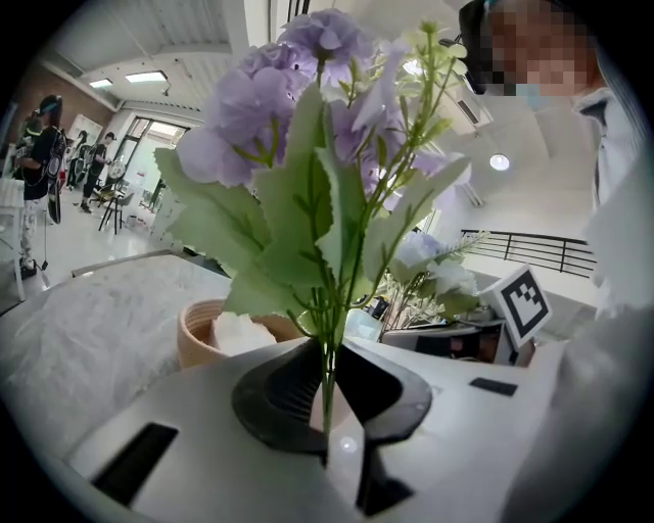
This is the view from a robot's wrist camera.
1. For this image, determine the depth of pixel (282, 202). Tell me briefly.
Around 6.9 cm.
2. For this image, determine the depth of pixel (274, 191). Tell me briefly.
Around 6.7 cm.
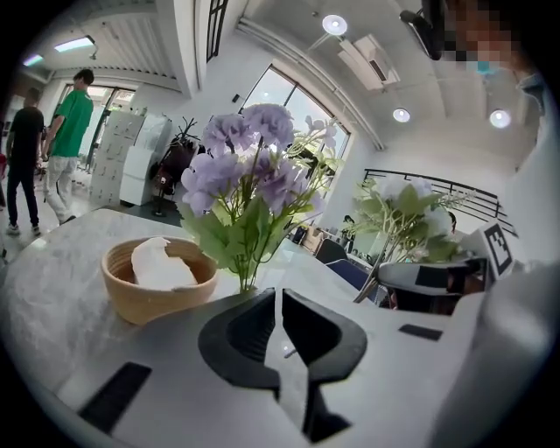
3. For this image, determine the depth of pixel (174, 135). Tell me briefly.
Around 196.6 cm.
4. For this image, determine the depth of pixel (170, 204). Tell me briefly.
Around 225.0 cm.
